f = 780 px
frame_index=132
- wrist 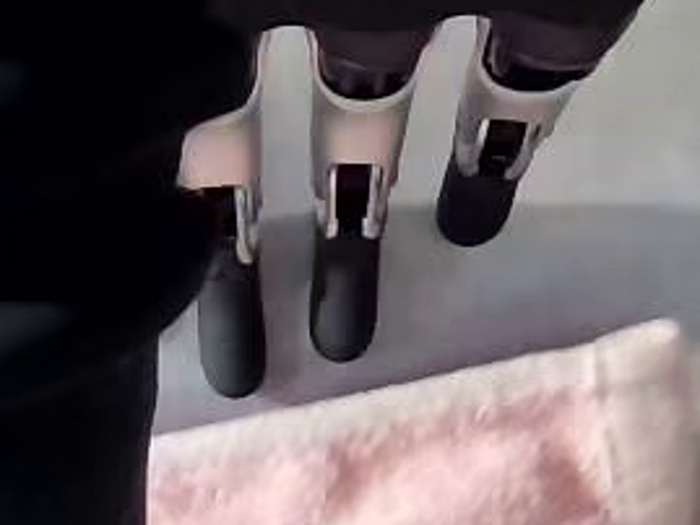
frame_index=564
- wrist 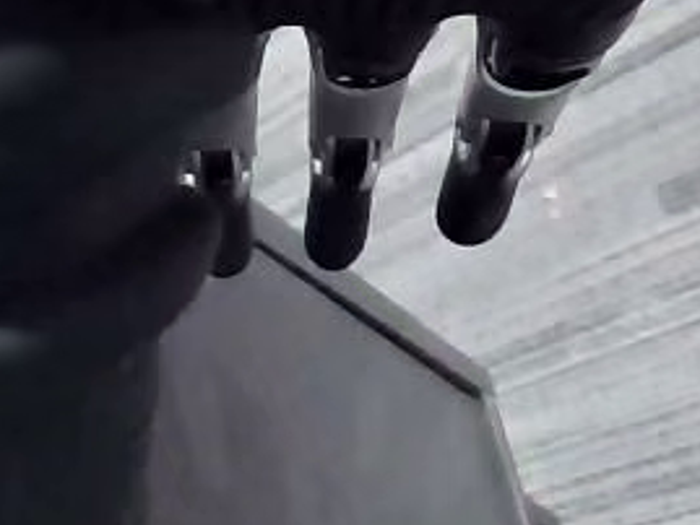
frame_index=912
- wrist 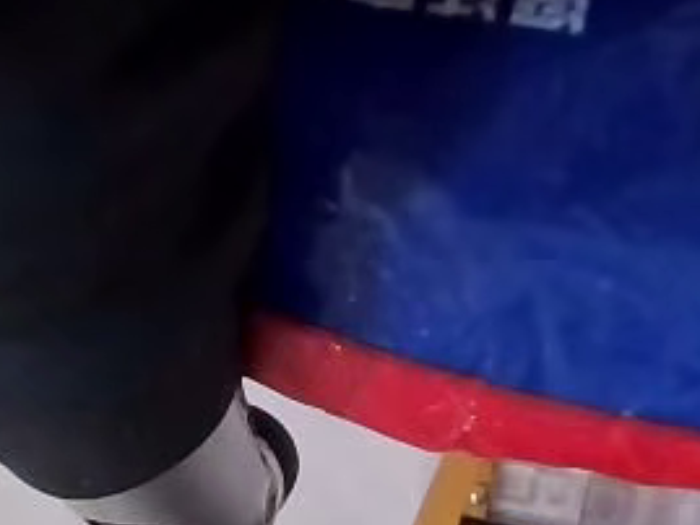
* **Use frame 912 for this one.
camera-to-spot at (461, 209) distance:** 3.0 in.
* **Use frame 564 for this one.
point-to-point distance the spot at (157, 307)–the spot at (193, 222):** 0.3 in.
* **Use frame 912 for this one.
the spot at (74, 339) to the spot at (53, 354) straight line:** 0.1 in.
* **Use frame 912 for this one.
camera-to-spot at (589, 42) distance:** 2.9 in.
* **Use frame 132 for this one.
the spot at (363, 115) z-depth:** 5.9 in.
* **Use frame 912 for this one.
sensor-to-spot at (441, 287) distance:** 3.0 in.
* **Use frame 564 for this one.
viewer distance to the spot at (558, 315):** 27.5 in.
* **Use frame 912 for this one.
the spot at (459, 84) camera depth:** 3.0 in.
